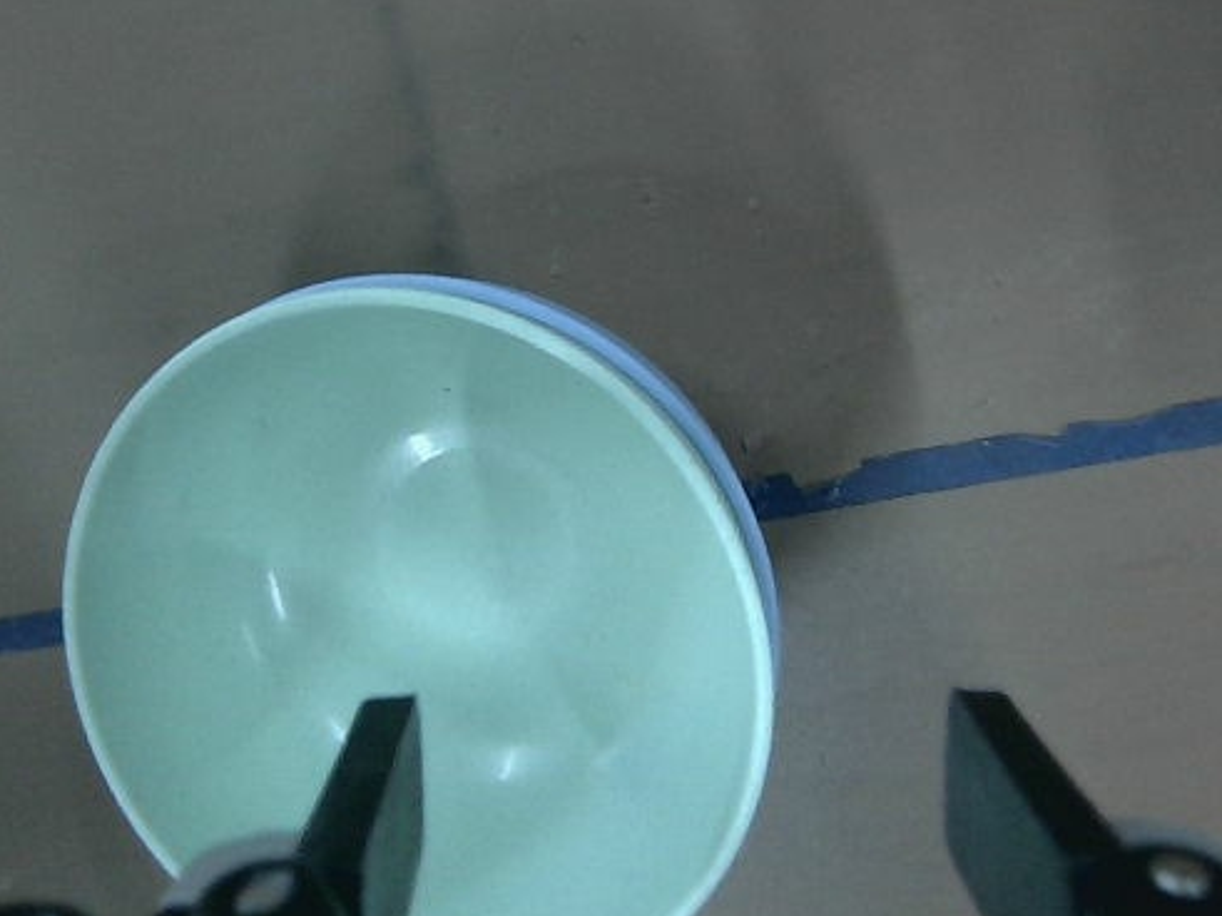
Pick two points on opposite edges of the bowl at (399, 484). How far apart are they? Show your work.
Physical size ≈ 13.5 cm
Edges: (63, 601), (775, 601)
Size in pixels = 775 - 63 = 712 px
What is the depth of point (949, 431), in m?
0.246
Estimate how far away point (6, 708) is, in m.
0.309
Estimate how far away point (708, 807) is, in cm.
21.2
